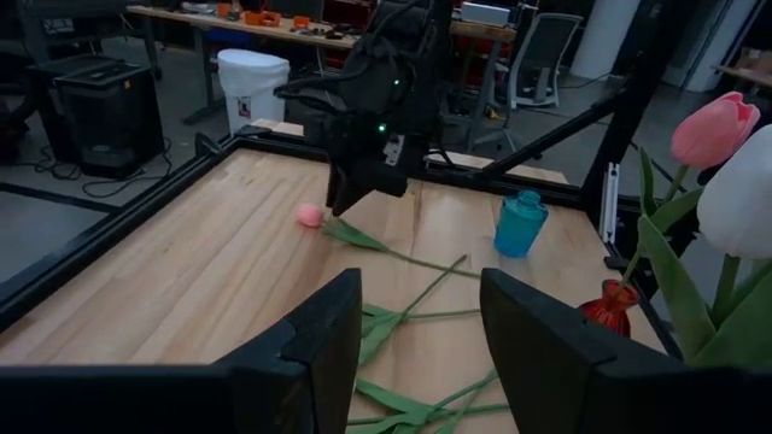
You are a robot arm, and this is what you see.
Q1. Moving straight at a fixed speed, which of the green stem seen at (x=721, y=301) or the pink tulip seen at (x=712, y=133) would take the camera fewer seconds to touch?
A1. the green stem

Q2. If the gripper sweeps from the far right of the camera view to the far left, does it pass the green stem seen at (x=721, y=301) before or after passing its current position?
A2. before

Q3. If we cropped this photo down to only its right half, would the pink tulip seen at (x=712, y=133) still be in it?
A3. yes

